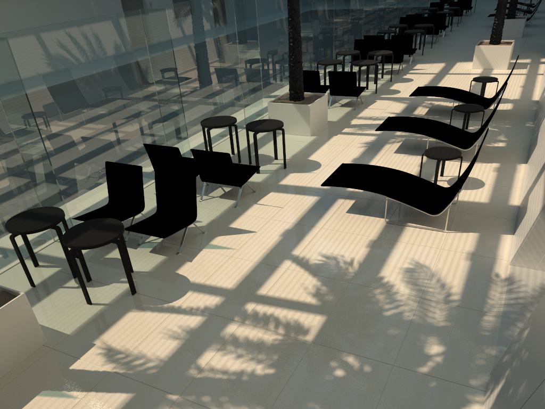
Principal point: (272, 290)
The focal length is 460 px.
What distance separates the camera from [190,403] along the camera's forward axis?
162 inches

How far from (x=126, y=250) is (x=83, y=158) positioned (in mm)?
2127

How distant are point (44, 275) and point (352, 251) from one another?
4023 millimetres

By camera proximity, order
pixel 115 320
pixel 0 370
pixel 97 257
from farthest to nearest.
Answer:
1. pixel 97 257
2. pixel 115 320
3. pixel 0 370

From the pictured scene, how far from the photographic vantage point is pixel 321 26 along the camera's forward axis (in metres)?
13.3

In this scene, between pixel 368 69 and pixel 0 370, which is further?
pixel 368 69

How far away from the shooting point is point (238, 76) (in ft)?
33.1

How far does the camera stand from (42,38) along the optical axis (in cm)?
595

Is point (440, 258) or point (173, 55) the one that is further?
point (173, 55)

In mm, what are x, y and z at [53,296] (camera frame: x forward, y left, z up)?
(5627, 2656, -73)

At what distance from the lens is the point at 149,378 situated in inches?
173

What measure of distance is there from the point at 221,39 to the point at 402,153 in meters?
4.28

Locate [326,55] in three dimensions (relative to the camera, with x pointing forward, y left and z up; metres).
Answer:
(14.01, -1.63, 7.11)

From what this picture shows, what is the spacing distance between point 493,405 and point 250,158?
657 cm

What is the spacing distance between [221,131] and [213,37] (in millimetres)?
1786

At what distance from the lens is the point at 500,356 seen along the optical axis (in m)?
4.34

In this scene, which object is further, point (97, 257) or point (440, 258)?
point (97, 257)

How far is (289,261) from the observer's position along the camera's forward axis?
19.5ft

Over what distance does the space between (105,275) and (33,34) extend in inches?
124

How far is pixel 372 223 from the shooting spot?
21.7 ft

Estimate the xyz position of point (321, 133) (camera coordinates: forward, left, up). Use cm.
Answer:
(1007, -107, 340)

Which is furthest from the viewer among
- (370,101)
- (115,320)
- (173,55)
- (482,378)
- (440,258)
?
(370,101)

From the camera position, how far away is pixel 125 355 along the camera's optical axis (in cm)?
469
